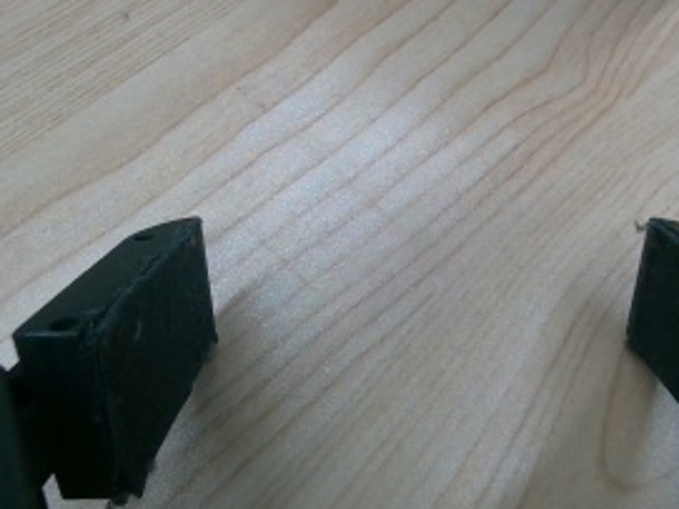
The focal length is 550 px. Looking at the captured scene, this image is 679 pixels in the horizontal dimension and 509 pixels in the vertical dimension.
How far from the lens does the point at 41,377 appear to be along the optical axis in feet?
0.215

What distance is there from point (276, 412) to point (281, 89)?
76 mm

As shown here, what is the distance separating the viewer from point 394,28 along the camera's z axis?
0.138 meters

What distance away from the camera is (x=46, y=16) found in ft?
0.483

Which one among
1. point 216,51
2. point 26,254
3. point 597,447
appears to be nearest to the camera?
point 597,447

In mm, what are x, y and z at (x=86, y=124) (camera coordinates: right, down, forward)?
(-58, -30, 132)

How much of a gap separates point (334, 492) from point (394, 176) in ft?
0.214

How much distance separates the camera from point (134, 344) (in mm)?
73

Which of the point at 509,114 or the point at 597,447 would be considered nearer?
the point at 597,447

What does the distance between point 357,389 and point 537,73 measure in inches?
3.43

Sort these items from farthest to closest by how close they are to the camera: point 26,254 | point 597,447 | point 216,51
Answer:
1. point 216,51
2. point 26,254
3. point 597,447

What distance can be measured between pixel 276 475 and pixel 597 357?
6.3 centimetres

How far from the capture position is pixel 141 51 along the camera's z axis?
140 mm

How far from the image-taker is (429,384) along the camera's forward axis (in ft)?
0.328

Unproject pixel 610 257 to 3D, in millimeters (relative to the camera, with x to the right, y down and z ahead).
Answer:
(56, 1, 108)

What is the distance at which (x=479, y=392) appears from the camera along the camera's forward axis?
9.9cm

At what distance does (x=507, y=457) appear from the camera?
0.094 metres

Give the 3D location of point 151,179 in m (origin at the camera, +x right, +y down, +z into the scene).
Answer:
(-0.041, -0.016, 0.124)

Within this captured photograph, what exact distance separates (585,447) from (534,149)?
0.212 feet

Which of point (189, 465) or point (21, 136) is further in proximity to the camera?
point (21, 136)

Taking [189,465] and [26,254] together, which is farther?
[26,254]

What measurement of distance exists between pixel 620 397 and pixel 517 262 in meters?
0.032

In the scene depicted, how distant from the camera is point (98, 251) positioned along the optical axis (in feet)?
0.384
